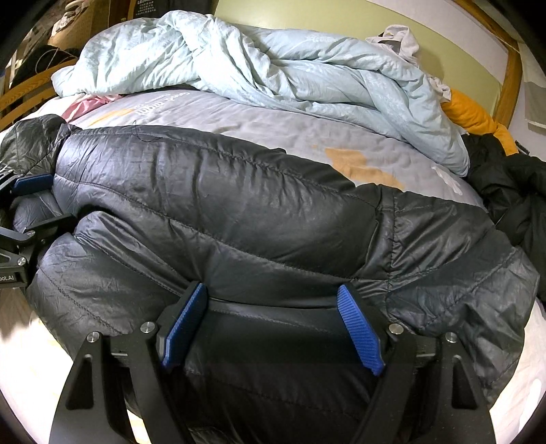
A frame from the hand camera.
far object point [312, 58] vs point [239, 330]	Point [312, 58].
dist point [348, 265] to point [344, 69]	565 millimeters.
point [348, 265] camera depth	112 millimeters.
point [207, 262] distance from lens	111 millimeters.
